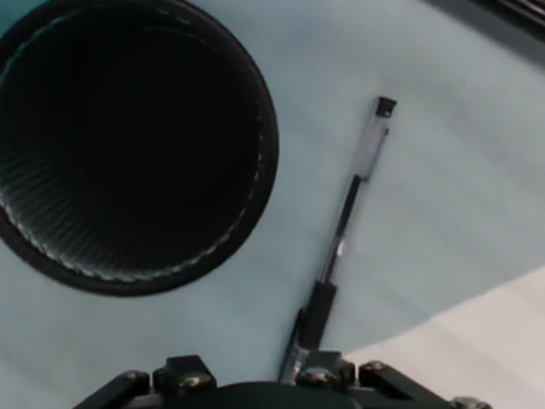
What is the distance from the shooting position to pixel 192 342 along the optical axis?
1.047ft

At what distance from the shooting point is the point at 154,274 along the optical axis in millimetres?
218

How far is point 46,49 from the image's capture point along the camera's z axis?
226 millimetres

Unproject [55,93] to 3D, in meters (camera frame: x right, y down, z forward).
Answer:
(-0.085, -0.043, 0.276)

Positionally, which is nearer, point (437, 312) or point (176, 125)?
point (176, 125)

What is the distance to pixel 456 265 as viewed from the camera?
0.320 meters

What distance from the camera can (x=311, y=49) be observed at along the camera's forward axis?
29.8 cm

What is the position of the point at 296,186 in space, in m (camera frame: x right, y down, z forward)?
(0.010, -0.008, 0.309)

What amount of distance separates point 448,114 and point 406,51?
0.033 meters

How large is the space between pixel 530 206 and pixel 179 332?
165mm

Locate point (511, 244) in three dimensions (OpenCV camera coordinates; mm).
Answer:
(107, 18, 320)

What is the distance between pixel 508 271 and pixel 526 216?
26 mm

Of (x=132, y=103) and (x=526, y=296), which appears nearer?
(x=132, y=103)

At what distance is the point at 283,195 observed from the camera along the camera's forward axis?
12.18 inches

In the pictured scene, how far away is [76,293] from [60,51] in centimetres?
11.5

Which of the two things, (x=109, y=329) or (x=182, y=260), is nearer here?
(x=182, y=260)

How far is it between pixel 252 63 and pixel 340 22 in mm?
105

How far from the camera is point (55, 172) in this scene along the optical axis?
10.52 inches

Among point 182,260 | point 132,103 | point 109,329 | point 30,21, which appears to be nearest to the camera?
point 30,21

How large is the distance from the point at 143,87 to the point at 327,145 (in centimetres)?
8.2

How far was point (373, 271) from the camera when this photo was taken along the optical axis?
31.8 centimetres

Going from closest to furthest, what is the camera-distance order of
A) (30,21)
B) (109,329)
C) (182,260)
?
(30,21) < (182,260) < (109,329)

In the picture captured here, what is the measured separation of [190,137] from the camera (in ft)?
0.982
